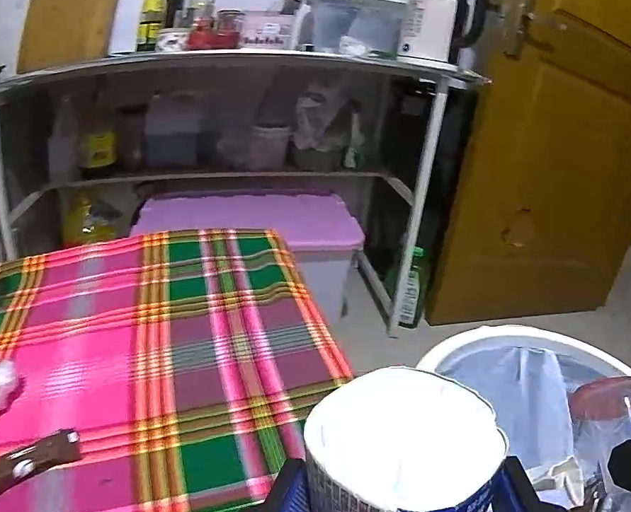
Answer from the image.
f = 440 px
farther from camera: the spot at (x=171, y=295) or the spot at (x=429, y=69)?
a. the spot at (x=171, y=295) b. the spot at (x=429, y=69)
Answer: b. the spot at (x=429, y=69)
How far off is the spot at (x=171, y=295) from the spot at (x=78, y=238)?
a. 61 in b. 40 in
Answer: b. 40 in
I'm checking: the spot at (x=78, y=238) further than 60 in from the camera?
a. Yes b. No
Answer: b. No
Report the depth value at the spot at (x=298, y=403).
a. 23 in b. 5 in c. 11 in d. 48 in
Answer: c. 11 in
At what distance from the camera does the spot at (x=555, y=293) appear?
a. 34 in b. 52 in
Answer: b. 52 in
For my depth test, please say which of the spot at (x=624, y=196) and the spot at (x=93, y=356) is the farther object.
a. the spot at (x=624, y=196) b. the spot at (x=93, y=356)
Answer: a. the spot at (x=624, y=196)
